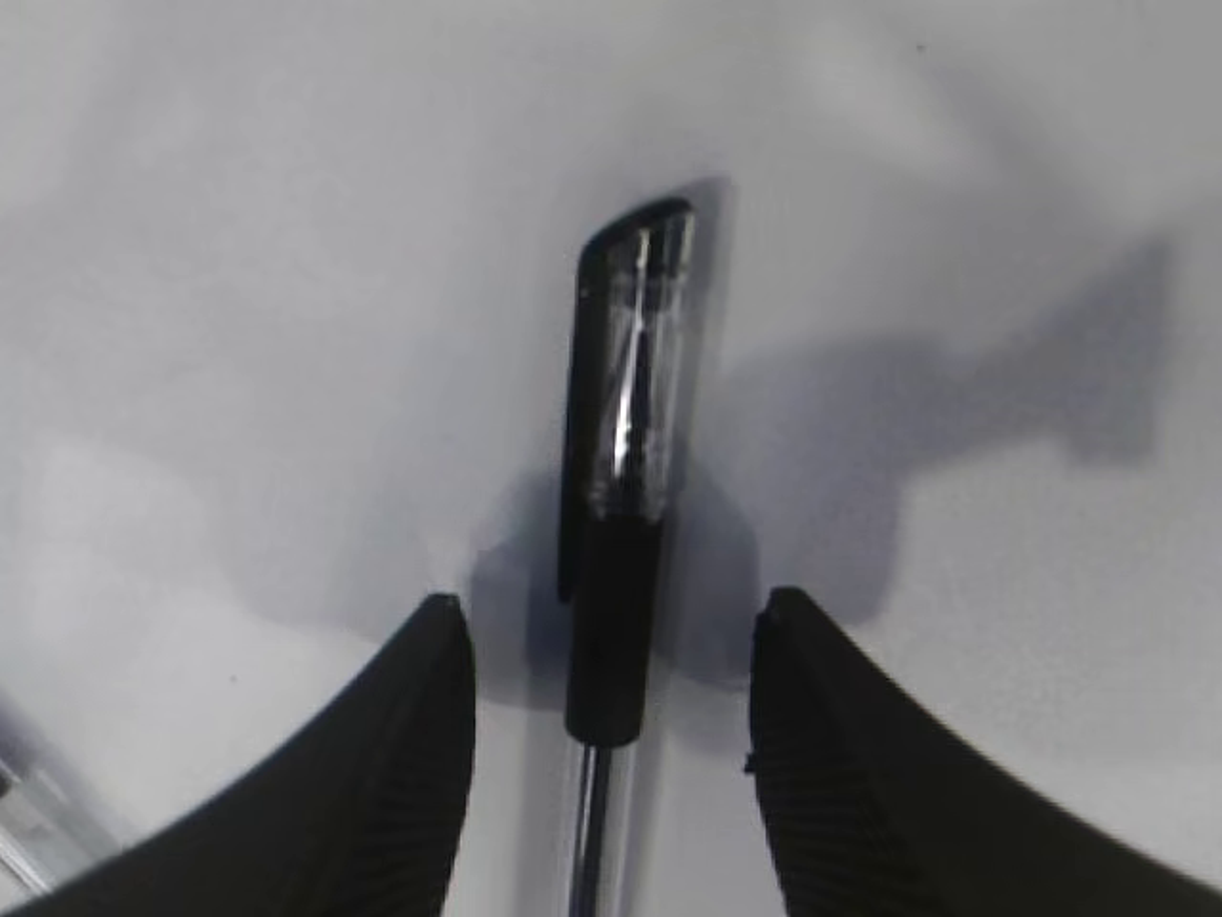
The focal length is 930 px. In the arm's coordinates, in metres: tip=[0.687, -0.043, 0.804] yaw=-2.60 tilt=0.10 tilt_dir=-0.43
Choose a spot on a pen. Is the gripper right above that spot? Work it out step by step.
Pen: pixel (621, 554)
Where the gripper would land: (605, 619)
Offset right in the picture ≈ 0.002 m
Offset up in the picture ≈ 0.011 m
Picture right, in the arm's axes = (cos(yaw), sin(yaw)) = (cos(-2.60), sin(-2.60)) = (-0.857, -0.516)
Picture up, in the arm's axes = (-sin(yaw), cos(yaw)) = (0.516, -0.857)
Move = offset right * picture right + offset up * picture up = 0.002 * (-0.857, -0.516) + 0.011 * (0.516, -0.857) = (0.004, -0.010) m
Goal = tip + move = (0.687, -0.043) + (0.004, -0.010) = (0.691, -0.053) m
Length of the move = sqrt(0.004^2 + (-0.010)^2) = 0.011 m
Lined up (within 0.02 m)? 0.011 < 0.02, so yes
